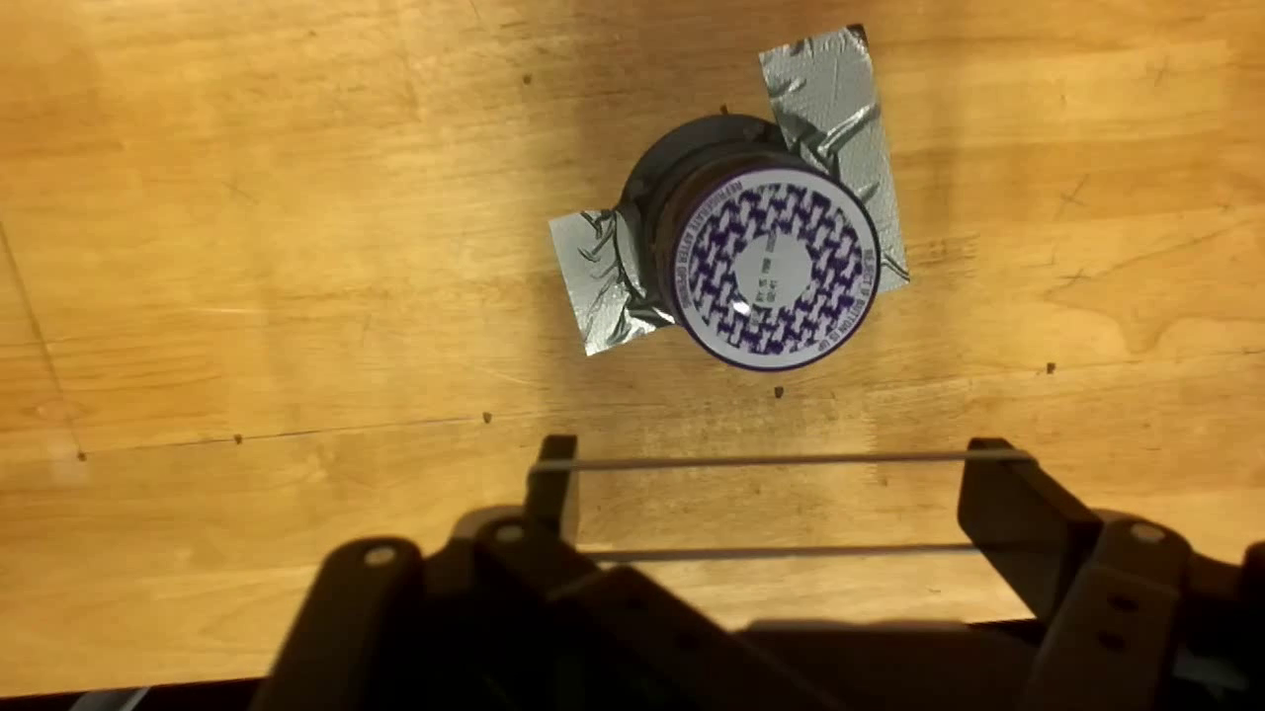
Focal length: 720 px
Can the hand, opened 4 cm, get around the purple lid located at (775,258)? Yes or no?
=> no
